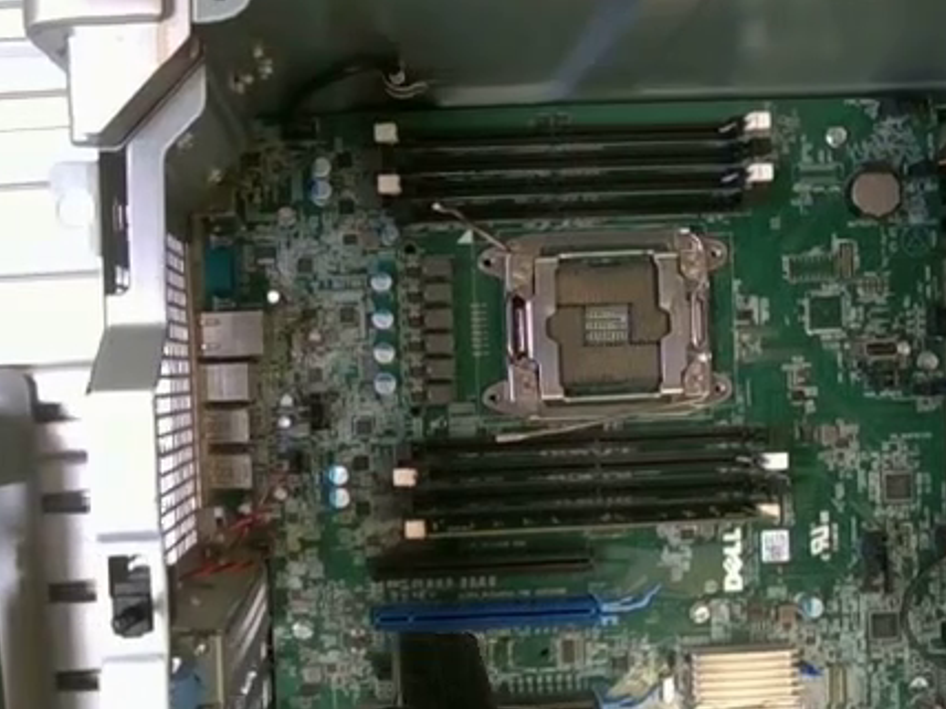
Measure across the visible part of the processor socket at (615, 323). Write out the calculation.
Actual size ≈ 8.1 cm
Opposite edges: (507, 327), (708, 320)
Size in pixels = sqrt((708 - 507)^2 + (327 - 320)^2) = 201 px
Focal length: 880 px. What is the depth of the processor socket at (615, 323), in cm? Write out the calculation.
Distance from the camera = focal length * actual size / size in pixels = 880 * 8.1 / 201 = 35.5 cm
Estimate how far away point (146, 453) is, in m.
0.207
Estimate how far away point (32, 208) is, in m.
0.376
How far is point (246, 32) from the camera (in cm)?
22.4
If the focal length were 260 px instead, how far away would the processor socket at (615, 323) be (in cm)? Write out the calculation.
Distance from the camera = focal length * actual size / size in pixels = 260 * 8.1 / 201 = 10.5 cm
